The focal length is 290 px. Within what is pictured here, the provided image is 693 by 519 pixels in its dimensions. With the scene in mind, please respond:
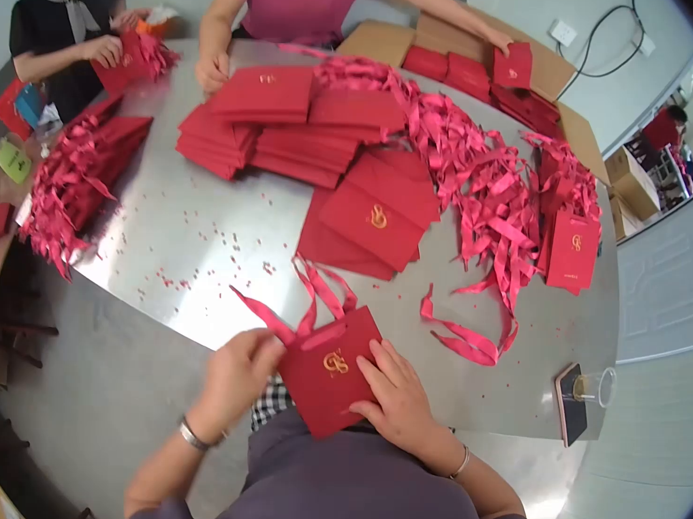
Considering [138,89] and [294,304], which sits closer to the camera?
[294,304]

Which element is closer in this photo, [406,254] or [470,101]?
[406,254]

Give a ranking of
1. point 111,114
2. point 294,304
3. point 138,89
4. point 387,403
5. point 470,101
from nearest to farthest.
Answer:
point 387,403 → point 294,304 → point 111,114 → point 138,89 → point 470,101

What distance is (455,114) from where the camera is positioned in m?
0.516

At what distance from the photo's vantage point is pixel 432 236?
453 millimetres

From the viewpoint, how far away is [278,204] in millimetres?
425

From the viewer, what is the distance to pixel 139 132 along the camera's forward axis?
1.409ft

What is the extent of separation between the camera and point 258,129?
1.271ft

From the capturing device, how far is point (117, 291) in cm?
35.2

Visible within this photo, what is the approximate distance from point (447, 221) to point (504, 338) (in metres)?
0.218

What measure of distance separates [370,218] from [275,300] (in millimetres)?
174

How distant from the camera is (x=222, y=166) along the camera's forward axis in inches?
16.02

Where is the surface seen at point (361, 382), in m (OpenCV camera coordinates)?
(0.022, 0.162, 0.356)

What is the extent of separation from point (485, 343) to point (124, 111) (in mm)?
938

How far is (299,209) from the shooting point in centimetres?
42.4

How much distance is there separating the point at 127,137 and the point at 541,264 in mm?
832

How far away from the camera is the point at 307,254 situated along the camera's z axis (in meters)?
0.400

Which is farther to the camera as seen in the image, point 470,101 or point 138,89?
point 470,101

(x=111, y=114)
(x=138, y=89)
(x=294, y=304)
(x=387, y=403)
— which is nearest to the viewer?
(x=387, y=403)

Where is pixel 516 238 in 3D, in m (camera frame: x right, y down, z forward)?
(0.288, -0.037, 0.423)

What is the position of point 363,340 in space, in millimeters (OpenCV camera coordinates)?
(23, 105, 363)

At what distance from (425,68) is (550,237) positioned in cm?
64.4

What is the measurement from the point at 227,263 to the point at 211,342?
0.116 meters
